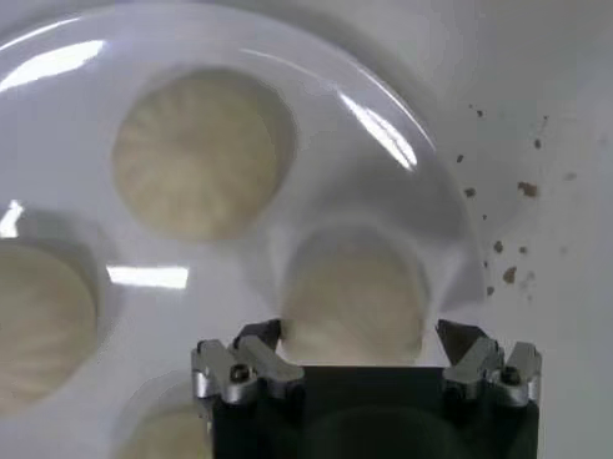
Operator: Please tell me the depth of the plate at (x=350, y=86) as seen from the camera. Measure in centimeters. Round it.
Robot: 22 cm
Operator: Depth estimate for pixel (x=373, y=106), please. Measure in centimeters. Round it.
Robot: 22 cm
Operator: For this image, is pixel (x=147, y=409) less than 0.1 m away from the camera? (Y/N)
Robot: N
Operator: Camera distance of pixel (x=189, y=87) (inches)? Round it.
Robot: 8 in
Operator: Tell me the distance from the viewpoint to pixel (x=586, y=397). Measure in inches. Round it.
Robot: 10 in
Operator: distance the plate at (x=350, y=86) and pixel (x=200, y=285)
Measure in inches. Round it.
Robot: 5 in
